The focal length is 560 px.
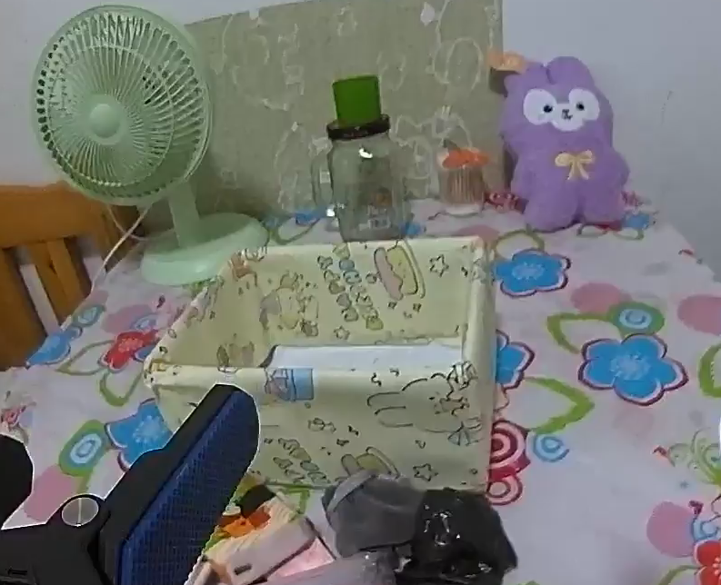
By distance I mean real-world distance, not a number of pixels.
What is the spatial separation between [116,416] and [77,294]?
50.4 cm

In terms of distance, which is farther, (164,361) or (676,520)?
(164,361)

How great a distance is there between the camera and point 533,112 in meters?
0.584

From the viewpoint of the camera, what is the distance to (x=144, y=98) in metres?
0.491

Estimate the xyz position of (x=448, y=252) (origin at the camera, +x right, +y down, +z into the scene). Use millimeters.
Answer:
(61, -28, 387)

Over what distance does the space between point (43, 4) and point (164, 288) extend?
477 mm

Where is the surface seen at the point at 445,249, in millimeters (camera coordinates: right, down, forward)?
(59, -30, 388)

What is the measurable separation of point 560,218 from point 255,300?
0.340m

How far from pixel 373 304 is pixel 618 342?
191mm

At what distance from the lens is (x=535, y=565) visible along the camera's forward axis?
25.6 cm

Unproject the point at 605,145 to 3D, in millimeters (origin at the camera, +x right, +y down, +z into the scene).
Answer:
(269, -163, 565)

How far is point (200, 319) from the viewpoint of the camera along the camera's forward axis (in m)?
0.371

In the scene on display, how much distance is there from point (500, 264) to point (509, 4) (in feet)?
1.094

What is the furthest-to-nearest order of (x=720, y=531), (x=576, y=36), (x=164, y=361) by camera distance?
(x=576, y=36) → (x=164, y=361) → (x=720, y=531)

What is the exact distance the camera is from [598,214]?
56.7 cm

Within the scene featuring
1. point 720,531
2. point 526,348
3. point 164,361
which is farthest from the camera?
point 526,348

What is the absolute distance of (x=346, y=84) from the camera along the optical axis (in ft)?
1.834

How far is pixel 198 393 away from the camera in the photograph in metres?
0.307

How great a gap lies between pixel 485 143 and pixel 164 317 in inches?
17.69

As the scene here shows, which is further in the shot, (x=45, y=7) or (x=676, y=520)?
(x=45, y=7)

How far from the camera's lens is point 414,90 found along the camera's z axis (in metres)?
0.674

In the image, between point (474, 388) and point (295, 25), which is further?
point (295, 25)

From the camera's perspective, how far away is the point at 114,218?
76.1cm
